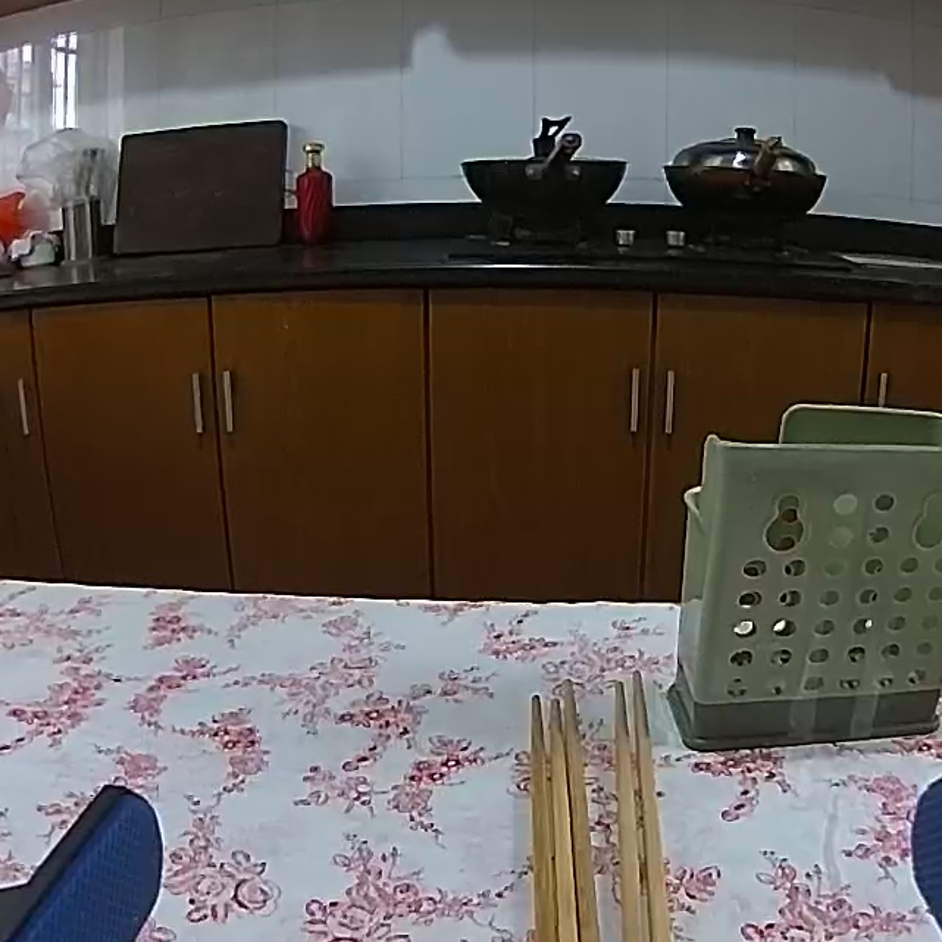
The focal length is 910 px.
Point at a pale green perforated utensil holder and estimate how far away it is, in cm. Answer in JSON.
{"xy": [831, 538], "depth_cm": 36.4}
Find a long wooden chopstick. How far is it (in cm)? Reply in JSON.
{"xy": [544, 784], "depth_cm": 36.6}
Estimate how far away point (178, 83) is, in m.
1.848
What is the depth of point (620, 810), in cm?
34.9
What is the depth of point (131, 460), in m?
1.553
